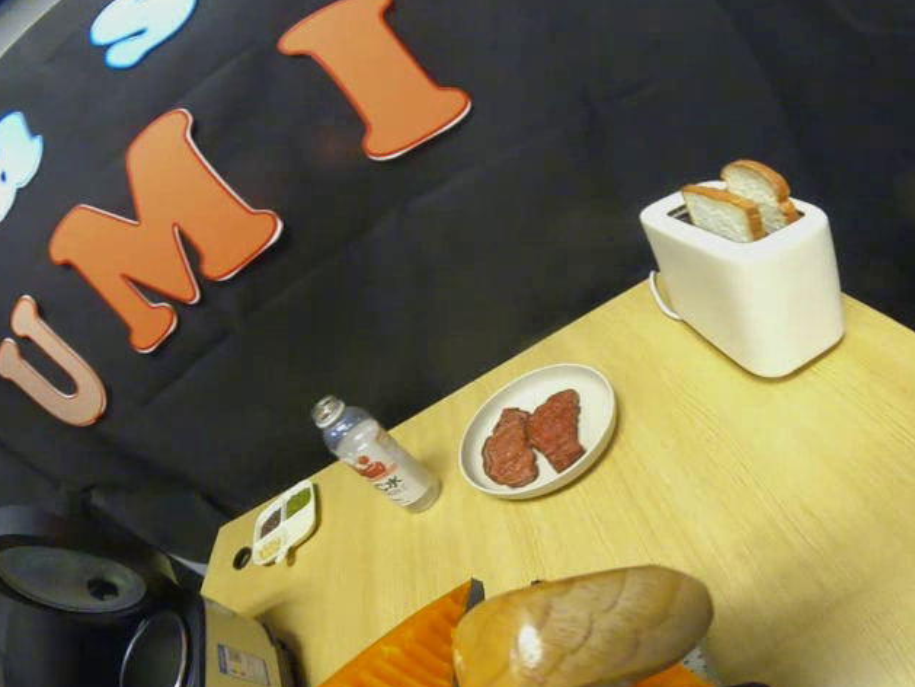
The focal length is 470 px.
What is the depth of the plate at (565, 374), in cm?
56.6
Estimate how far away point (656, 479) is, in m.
0.419
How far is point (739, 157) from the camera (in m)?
0.618
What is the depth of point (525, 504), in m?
0.484
